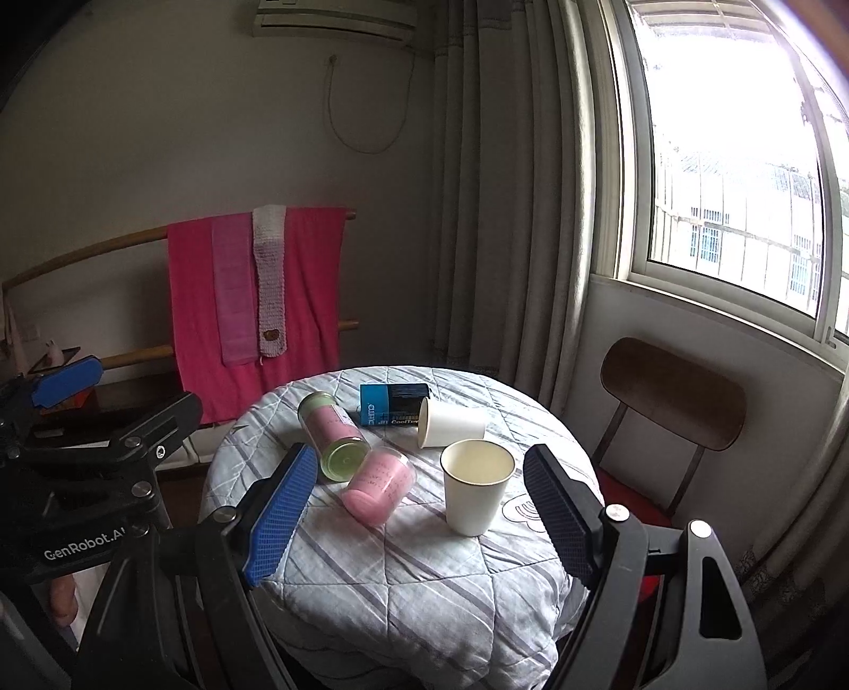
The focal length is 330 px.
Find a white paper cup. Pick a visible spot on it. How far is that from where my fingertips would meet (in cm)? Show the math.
Where the fingertips would meet: pixel (421, 454), depth ≈ 12.9 cm
White paper cup: pixel (451, 423), depth ≈ 43.6 cm
Forward = object depth − fingertip depth = 43.6 − 12.9 = 30.7 cm
Right of the fingertips ≈ 4.3 cm
Down from the fingertips ≈ 4.4 cm
Straight-line distance = √(forward² + right² + down²) = √(30.7² + 4.3² + 4.4²) = 31.3 cm
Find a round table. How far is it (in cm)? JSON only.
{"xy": [414, 584], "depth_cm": 25.2}
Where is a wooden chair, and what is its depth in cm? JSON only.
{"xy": [671, 398], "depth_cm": 63.3}
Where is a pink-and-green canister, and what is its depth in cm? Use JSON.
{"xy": [332, 436], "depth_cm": 37.3}
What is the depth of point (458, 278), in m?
1.332
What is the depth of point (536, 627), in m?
0.231
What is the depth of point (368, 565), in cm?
27.0
